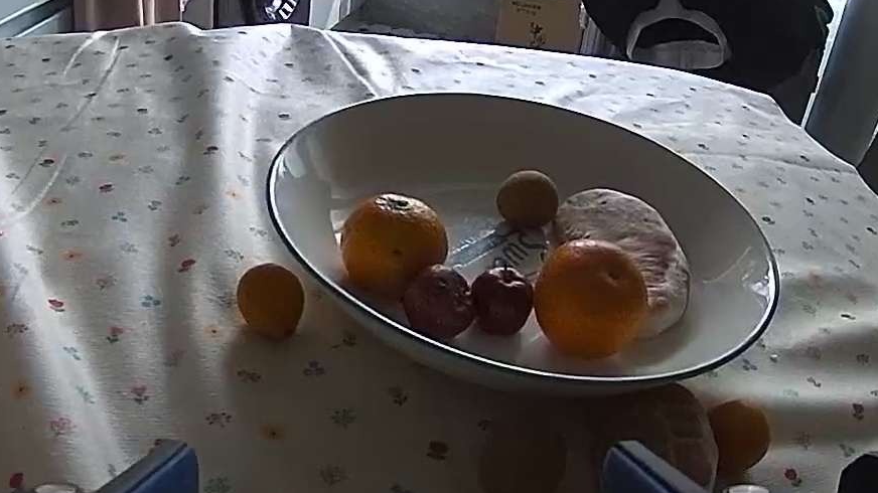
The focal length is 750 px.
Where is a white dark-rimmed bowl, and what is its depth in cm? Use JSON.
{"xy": [413, 146], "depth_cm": 35.5}
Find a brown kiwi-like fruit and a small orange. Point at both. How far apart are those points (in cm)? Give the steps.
Brown kiwi-like fruit: at (527, 197), depth ≈ 33.2 cm
Small orange: at (271, 298), depth ≈ 26.5 cm
Difference across the image ≈ 11.1 cm
Depth difference = 33.2 - 26.5 = 6.7 cm
Distance = √(difference across the image² + depth difference²) = √(11.1² + 6.7²) = 13.0 cm
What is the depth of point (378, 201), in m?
0.277
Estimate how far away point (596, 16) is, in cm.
123.8
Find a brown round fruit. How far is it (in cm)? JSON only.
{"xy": [522, 462], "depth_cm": 21.7}
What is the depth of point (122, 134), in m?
0.382
